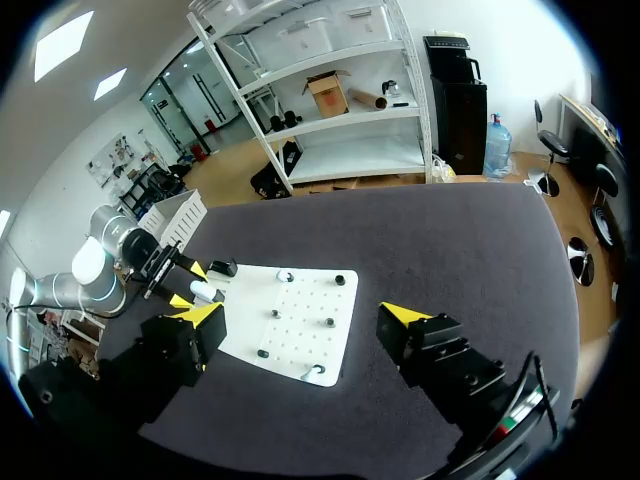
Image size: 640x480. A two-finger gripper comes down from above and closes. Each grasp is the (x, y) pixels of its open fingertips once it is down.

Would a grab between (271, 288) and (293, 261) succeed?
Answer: Yes

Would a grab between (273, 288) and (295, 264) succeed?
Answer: Yes

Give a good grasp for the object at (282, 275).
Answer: [[270, 283], [302, 270]]

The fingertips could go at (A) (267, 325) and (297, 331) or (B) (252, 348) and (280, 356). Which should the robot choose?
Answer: B

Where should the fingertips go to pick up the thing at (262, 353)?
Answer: [[263, 365], [266, 344]]

